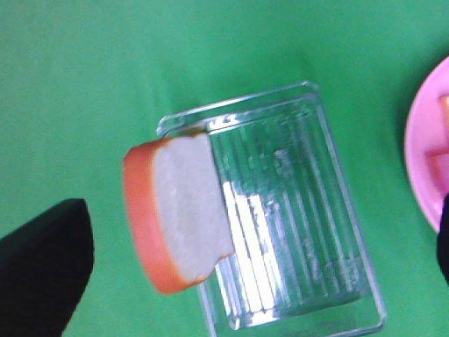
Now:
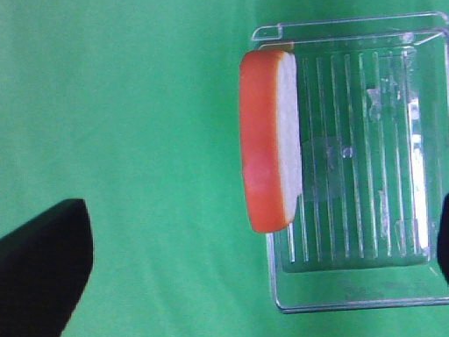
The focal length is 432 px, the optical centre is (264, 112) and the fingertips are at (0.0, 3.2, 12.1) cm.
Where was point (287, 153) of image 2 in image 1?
[182, 221]
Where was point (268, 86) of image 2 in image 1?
[145, 172]
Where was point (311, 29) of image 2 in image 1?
[207, 112]
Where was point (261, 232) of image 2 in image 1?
[167, 293]
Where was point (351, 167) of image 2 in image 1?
[274, 221]
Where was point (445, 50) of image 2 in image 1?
[320, 111]
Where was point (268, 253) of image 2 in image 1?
[205, 311]
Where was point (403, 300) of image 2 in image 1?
[332, 336]
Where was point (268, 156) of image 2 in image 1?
[151, 229]
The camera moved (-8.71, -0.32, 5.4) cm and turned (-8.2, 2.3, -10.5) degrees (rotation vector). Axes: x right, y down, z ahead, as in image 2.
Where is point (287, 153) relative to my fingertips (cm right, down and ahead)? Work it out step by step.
Match in image 1: (182, 221)
Lens distortion: small
With the camera's turn undone = (182, 221) rotated by (8.2, -2.3, 10.5) degrees = (153, 140)
Disparity in x = 153 - 287 = -134 px
Pixels from centre = 153 - 264 = -111 px
Depth = (focal length · move right - pixels from centre · move ahead) / disparity = (432 · (-8.71) - (-111) · 5.4) / (-134) = (-3762.72 - (-599.4)) / (-134) = -3163.32 / (-134) = 23.6 cm
Right of the camera = (x - centre x) · depth / focal length = (287 - 264) · 23.6 / 432 = 1.3 cm
Down from the camera = (y - centre y) · depth / focal length = (153 - 112) · 23.6 / 432 = 2.2 cm
From the fingertips = (right, down, depth) - fingertips = (1.3, 2.2, 23.6) - (0.0, 3.2, 12.1) = (1.3, -1.0, 11.5) cm
If I closed now, would that point be between the fingertips? no
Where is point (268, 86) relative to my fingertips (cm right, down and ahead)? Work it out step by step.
Match in image 1: (145, 172)
Lens distortion: small
With the camera's turn undone = (145, 172) rotated by (8.2, -2.3, 10.5) degrees = (124, 86)
Disparity in x = 124 - 268 = -144 px
Pixels from centre = 124 - 264 = -140 px
Depth = (focal length · move right - pixels from centre · move ahead) / disparity = (432 · (-8.71) - (-140) · 5.4) / (-144) = (-3762.72 - (-756)) / (-144) = -3006.72 / (-144) = 20.9 cm
Right of the camera = (x - centre x) · depth / focal length = (268 - 264) · 20.9 / 432 = 0.2 cm
Down from the camera = (y - centre y) · depth / focal length = (86 - 112) · 20.9 / 432 = -1.3 cm
From the fingertips = (right, down, depth) - fingertips = (0.2, -1.3, 20.9) - (0.0, 3.2, 12.1) = (0.2, -4.5, 8.8) cm
If I closed now, would that point be between the fingertips? no
